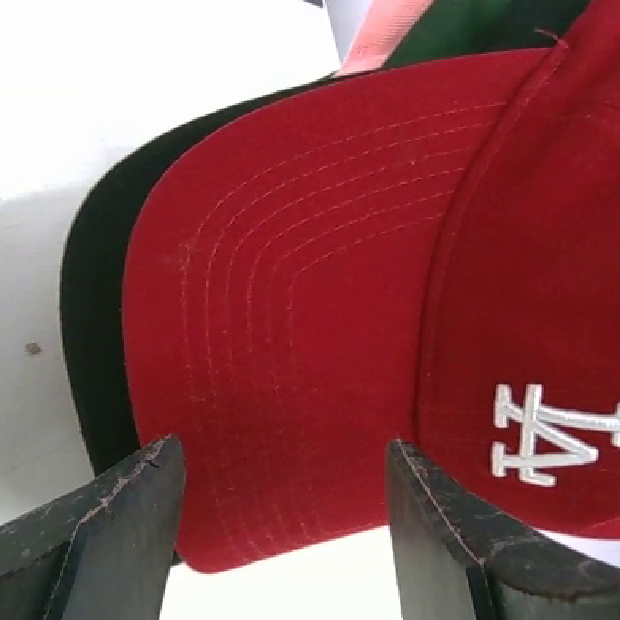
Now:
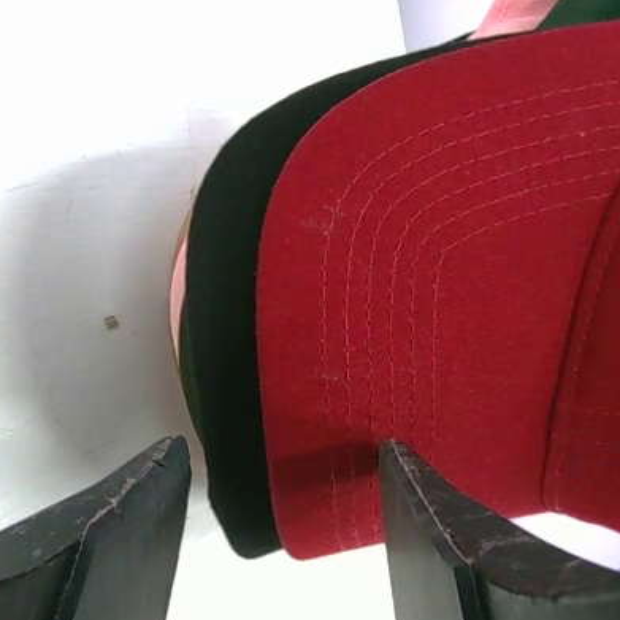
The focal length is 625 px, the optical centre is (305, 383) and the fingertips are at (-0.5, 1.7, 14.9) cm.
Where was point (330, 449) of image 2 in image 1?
[207, 465]
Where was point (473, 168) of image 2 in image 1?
[316, 199]
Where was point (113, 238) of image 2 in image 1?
[33, 272]
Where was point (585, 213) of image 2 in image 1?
[422, 232]
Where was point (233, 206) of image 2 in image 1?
[101, 242]
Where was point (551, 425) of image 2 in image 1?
[416, 426]
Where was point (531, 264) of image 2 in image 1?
[375, 278]
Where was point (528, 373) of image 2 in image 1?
[387, 380]
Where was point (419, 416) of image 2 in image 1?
[287, 428]
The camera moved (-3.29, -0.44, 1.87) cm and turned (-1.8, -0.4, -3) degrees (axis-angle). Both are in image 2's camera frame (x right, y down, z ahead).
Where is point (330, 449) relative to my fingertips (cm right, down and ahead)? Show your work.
Same point in image 1: (207, 465)
Lens distortion: small
With the camera's turn undone = (207, 465) rotated by (1.8, 0.4, 3) degrees = (208, 440)
Shift in x = 208 - 330 = -122 px
Pixels from centre = 208 - 305 = -97 px
Depth = (focal length * move right - pixels from centre * move ahead) / shift = (625 * (-3.29) - (-97) * 1.87) / (-122) = (-2056.25 - (-181.39)) / (-122) = -1874.86 / (-122) = 15.4 cm
Right of the camera = (x - centre x) * depth / focal length = (330 - 305) * 15.4 / 625 = 0.6 cm
Down from the camera = (y - centre y) * depth / focal length = (449 - 383) * 15.4 / 625 = 1.6 cm
From the fingertips = (right, down, depth) - fingertips = (0.6, 1.6, 15.4) - (-0.5, 1.7, 14.9) = (1.1, -0.1, 0.5) cm
Between the fingers? yes
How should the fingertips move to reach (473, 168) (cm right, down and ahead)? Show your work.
Same point in image 1: (316, 199)
Lens distortion: small
With the camera's turn undone = (316, 199) rotated by (1.8, 0.4, 3) degrees = (331, 178)
Shift in x = 331 - 473 = -142 px
Pixels from centre = 331 - 305 = 26 px
Depth = (focal length * move right - pixels from centre * move ahead) / shift = (625 * (-3.29) - 26 * 1.87) / (-142) = (-2056.25 - 48.62) / (-142) = -2104.87 / (-142) = 14.8 cm
Right of the camera = (x - centre x) * depth / focal length = (473 - 305) * 14.8 / 625 = 4.0 cm
Down from the camera = (y - centre y) * depth / focal length = (168 - 383) * 14.8 / 625 = -5.1 cm
From the fingertips = (right, down, depth) - fingertips = (4.0, -5.1, 14.8) - (-0.5, 1.7, 14.9) = (4.5, -6.8, -0.1) cm
Between the fingers? no
